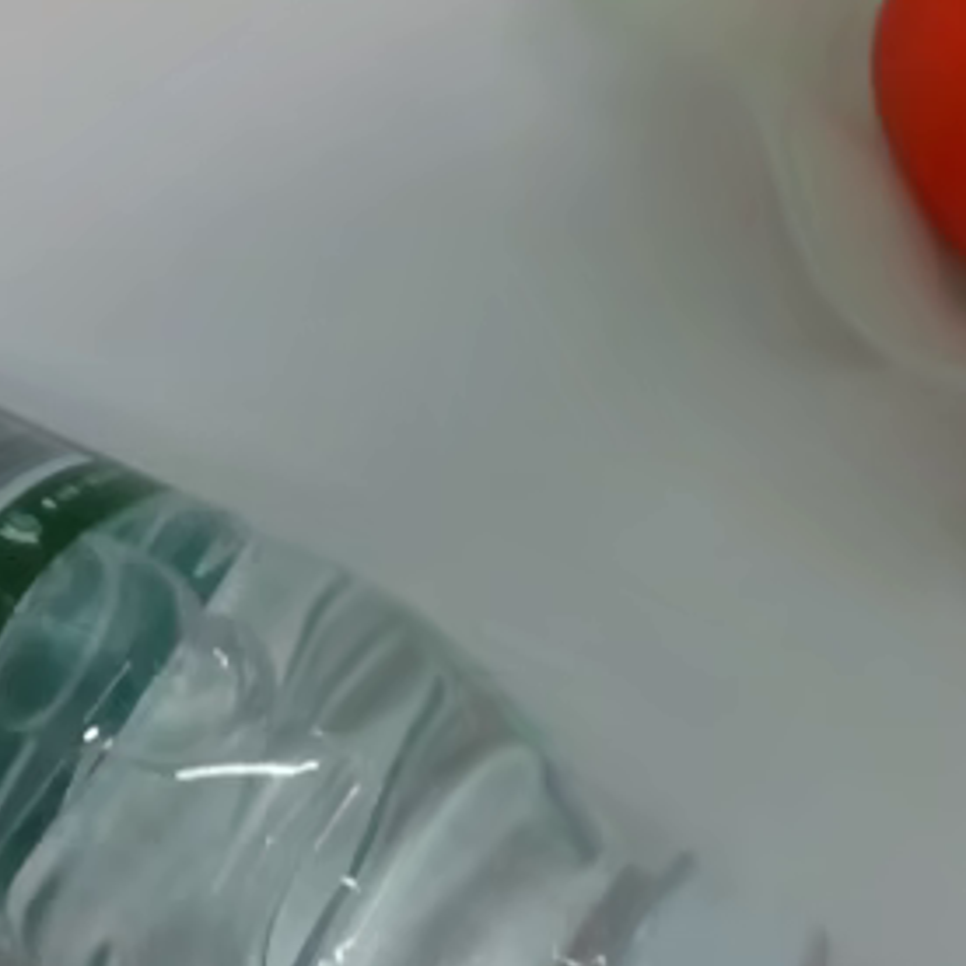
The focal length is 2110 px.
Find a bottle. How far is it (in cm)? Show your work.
Position in the image: (159, 750)
Edges: (22, 958), (244, 525)
Apparent span = √((244 − 22)² + (958 − 525)²) = 487 px
Real span ≈ 5.7 cm
Distance from the camera = focal length × real span ÷ apparent span = 2110 × 5.7 ÷ 487 = 24.7 cm
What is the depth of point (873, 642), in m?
0.297
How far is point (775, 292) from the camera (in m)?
0.327
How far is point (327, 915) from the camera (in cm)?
23.8
